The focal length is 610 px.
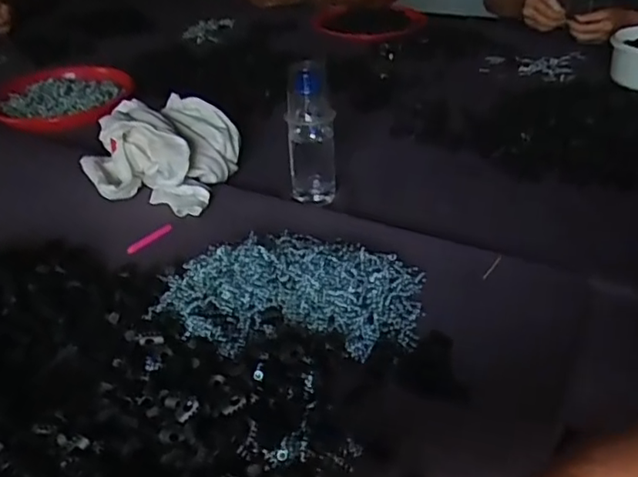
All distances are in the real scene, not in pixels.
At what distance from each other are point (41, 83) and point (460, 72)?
801mm

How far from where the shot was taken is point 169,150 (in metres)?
0.764

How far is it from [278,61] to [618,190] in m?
0.741

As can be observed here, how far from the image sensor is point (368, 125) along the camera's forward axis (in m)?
0.998

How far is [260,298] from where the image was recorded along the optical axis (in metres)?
0.632

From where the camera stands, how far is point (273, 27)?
1.368 meters

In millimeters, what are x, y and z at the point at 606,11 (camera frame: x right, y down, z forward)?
(561, -444, 1196)

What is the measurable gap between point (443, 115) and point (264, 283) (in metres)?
0.541

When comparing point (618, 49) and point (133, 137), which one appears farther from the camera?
point (618, 49)

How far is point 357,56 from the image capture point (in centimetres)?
131.8

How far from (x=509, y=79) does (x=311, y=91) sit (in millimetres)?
602

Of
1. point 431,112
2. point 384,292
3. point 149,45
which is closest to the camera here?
point 384,292

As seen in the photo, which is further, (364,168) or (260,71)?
(260,71)

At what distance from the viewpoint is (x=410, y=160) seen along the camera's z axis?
940mm

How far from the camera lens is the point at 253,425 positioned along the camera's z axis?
465mm

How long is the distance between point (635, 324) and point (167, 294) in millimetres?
485

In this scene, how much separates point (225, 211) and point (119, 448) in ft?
1.256

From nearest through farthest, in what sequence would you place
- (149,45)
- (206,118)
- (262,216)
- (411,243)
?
(411,243)
(262,216)
(206,118)
(149,45)

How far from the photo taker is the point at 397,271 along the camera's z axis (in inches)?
26.21

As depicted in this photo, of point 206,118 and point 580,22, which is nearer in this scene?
point 206,118

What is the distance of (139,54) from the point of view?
4.348 feet

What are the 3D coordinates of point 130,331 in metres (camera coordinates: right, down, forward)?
(-0.180, 0.089, 0.587)

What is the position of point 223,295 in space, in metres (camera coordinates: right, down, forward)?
(-0.098, 0.058, 0.629)
